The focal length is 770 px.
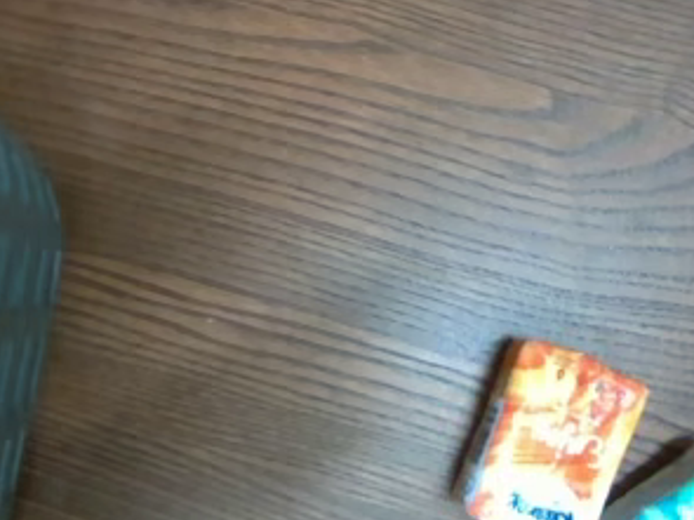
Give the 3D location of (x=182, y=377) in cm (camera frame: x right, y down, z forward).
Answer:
(-7.2, 5.2, 32.8)

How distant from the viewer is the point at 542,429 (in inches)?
12.12

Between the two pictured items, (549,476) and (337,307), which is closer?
(549,476)

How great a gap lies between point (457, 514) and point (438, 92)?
183mm

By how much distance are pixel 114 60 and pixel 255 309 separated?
12.6 centimetres

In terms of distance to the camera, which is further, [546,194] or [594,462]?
[546,194]

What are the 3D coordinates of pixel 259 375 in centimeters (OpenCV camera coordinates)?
(-3.8, 5.0, 33.0)

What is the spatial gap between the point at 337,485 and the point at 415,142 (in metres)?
0.153

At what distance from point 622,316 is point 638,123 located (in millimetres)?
84

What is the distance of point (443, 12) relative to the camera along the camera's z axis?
0.344 m

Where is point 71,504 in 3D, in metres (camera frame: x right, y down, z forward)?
(-0.121, 0.108, 0.323)

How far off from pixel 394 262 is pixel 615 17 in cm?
14.4

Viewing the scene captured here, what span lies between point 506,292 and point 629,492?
3.78 inches

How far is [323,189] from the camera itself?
13.23 inches

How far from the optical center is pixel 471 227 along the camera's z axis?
338 millimetres

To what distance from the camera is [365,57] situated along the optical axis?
341 millimetres

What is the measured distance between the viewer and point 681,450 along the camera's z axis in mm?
336

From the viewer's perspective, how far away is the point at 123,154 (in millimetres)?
333

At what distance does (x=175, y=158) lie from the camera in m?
0.334

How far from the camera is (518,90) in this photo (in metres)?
0.343
